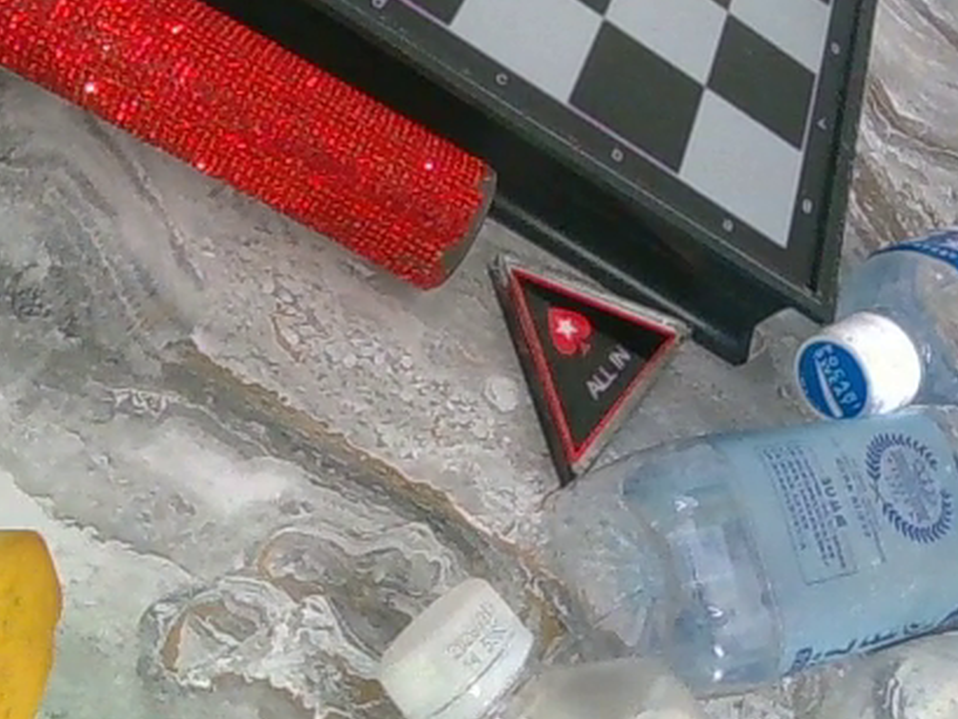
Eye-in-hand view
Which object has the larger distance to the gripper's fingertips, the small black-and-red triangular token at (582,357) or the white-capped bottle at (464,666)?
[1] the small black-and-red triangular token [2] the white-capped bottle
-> 1
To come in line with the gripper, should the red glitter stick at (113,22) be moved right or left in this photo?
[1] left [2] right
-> 2
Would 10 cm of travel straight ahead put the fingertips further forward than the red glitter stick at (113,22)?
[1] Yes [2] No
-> 2
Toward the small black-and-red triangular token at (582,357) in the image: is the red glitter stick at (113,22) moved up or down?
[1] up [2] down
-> 2
